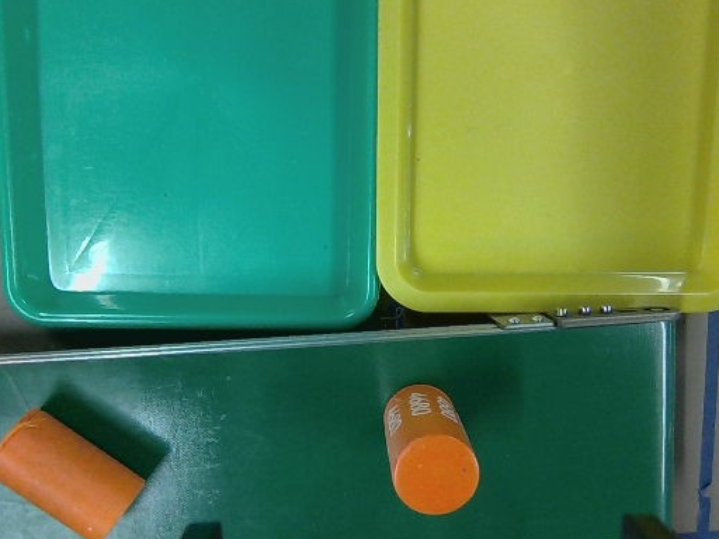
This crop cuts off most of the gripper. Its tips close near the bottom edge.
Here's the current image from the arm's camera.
Prompt: Which way to the yellow tray at (577,108) from the tool tip, left or right?
Response: right

Prompt: Which way to the green tray at (184,107) from the tool tip, left or right?
Response: left

Prompt: Forward distance along the tool axis, fingertips to the green tray at (184,107)? [cm]
Response: 30.3 cm

Prompt: Tell me the along-axis distance from the gripper's tips to the yellow tray at (577,108). [cm]
Response: 31.6 cm

